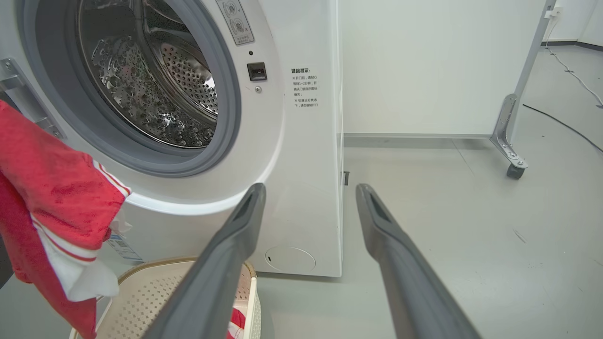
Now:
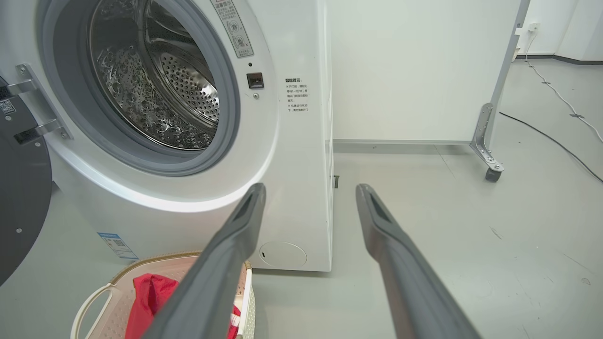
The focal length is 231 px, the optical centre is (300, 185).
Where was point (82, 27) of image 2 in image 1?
[70, 16]
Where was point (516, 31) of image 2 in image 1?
[546, 14]
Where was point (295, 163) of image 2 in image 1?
[303, 164]
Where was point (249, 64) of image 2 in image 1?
[250, 52]
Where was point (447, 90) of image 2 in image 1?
[468, 79]
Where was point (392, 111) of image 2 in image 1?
[406, 102]
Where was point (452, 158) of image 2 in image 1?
[470, 153]
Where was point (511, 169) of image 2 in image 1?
[535, 165]
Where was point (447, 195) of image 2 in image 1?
[465, 193]
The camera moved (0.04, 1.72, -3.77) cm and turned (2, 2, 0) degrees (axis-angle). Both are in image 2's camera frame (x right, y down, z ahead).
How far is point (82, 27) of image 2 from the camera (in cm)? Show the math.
Match in image 1: (70, 16)
Lens distortion: too large to triangulate
Depth by eye ≈ 36.8 cm
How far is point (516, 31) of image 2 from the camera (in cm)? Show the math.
Match in image 1: (546, 14)
Lens distortion: too large to triangulate
Depth by eye ≈ 65.5 cm
